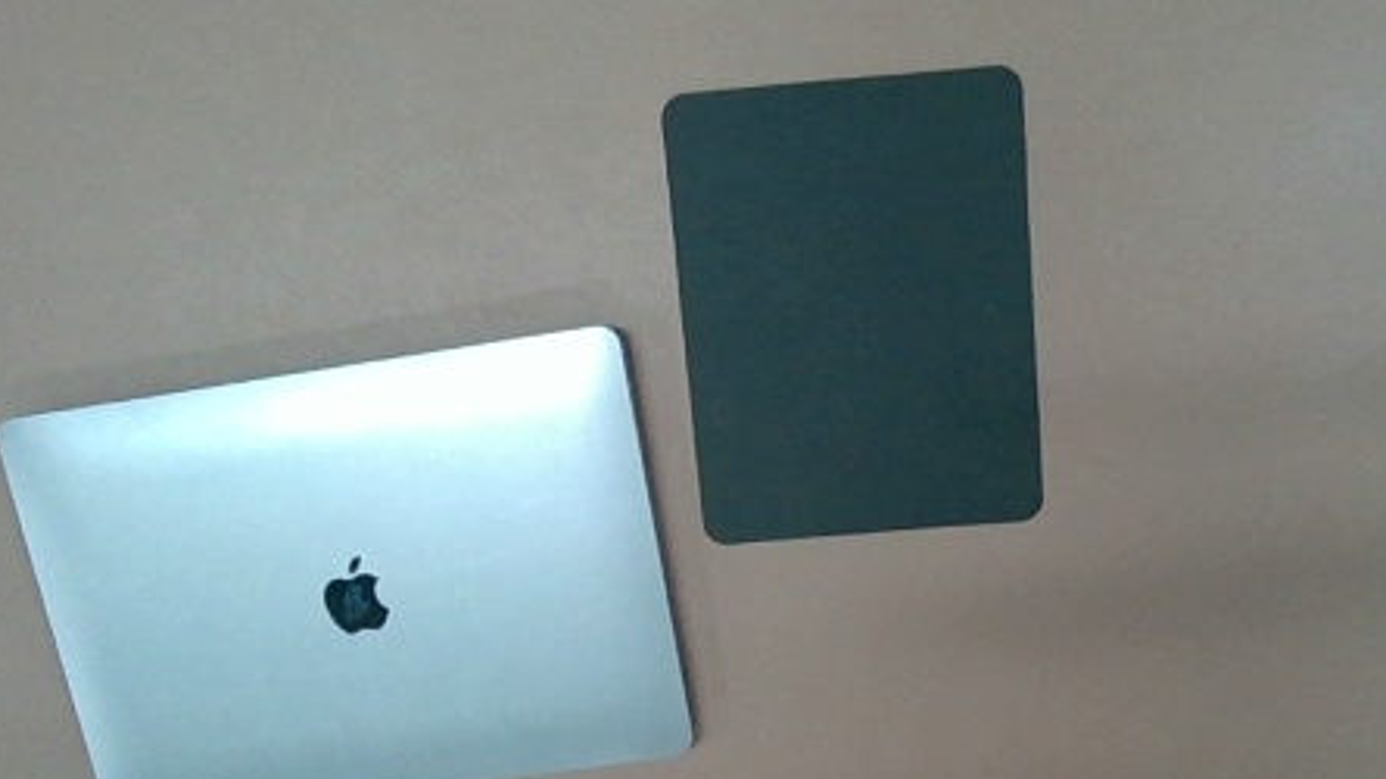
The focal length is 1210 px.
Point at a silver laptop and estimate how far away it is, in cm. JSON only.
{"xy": [347, 581], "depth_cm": 58.4}
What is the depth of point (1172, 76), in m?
0.544
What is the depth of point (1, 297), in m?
0.565
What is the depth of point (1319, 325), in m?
0.567
